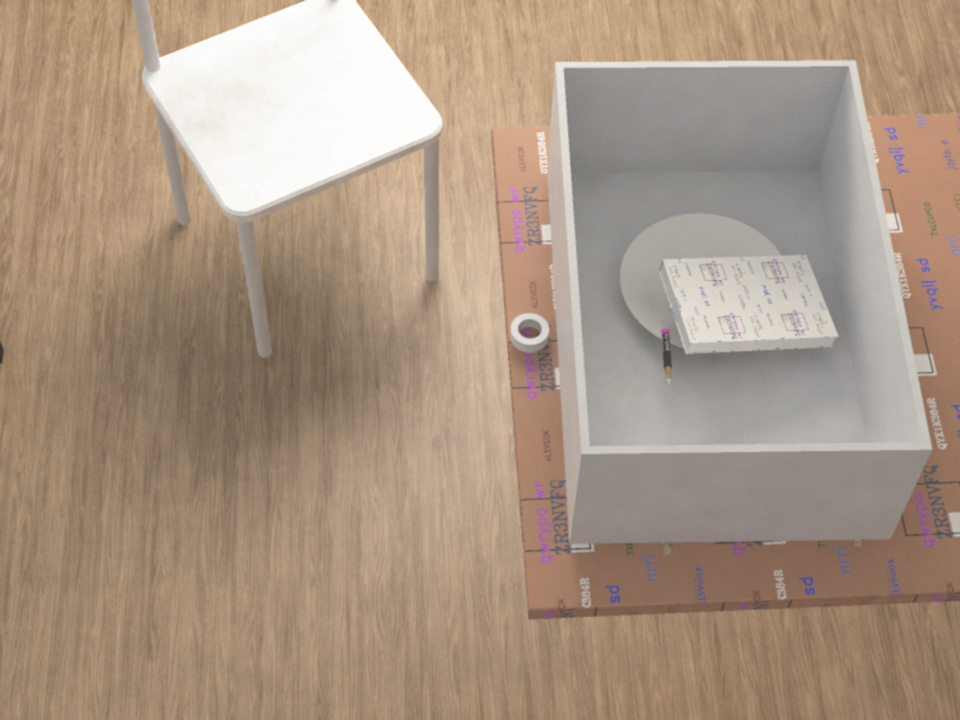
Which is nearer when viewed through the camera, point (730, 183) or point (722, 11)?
point (730, 183)

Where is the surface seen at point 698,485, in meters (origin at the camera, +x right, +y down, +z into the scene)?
(0.256, 0.147, 2.010)

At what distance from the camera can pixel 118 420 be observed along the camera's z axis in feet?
10.859

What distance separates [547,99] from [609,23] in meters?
0.276

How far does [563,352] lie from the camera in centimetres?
218.9

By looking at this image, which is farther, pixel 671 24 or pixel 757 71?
pixel 671 24

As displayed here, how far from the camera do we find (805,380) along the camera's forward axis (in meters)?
2.261

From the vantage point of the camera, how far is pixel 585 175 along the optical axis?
8.028ft

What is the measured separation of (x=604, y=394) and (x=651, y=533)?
22.1 cm

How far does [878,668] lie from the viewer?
10.020ft

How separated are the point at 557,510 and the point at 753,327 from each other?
354 mm

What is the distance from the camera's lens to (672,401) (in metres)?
2.239

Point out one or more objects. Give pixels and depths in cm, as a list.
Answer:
- book (746, 303): 225.0 cm

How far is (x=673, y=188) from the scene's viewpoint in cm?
243.7

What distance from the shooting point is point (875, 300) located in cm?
215.7

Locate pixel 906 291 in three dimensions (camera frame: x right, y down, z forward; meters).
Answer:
(0.583, -0.094, 2.348)

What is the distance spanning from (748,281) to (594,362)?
0.231 meters
